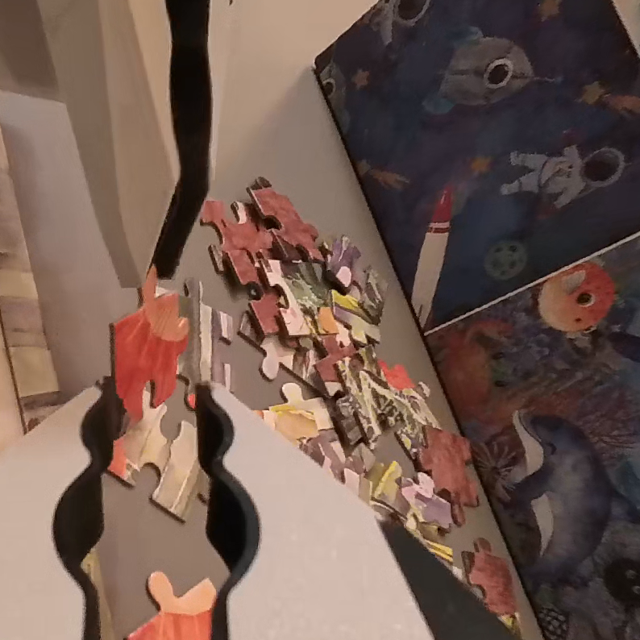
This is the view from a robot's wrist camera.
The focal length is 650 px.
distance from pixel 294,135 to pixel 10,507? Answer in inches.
10.6
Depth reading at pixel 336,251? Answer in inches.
11.9
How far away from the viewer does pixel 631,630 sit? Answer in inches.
11.1
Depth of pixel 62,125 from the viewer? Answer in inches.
8.7
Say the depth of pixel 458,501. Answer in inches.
11.5
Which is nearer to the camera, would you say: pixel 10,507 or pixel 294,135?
pixel 10,507
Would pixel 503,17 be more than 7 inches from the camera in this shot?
yes
